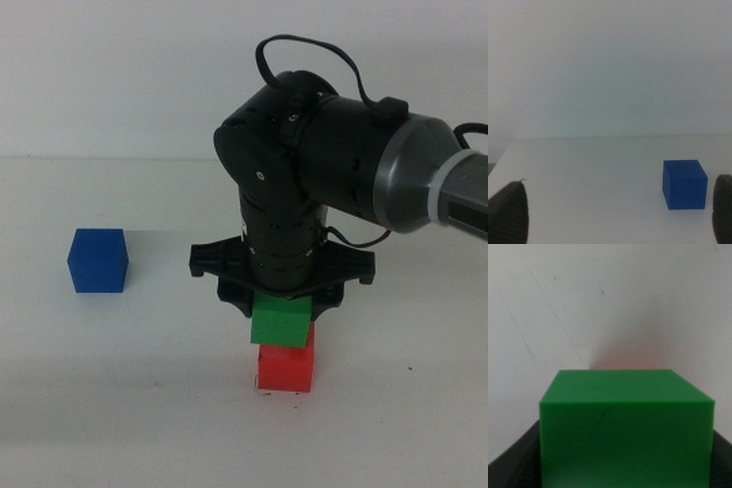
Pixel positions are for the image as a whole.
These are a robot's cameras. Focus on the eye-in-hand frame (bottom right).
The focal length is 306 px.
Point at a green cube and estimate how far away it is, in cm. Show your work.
Location: (626, 427)
Opposite edges: (540, 428), (712, 428)
Size in the image = 712 − 540 = 172 px
Physical size ≈ 5.6 cm
Distance = focal length × physical size ÷ size in the image = 306 × 5.6 ÷ 172 = 10.0 cm
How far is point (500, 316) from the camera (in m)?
0.19
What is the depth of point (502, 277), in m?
0.19
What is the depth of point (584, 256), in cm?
18.4
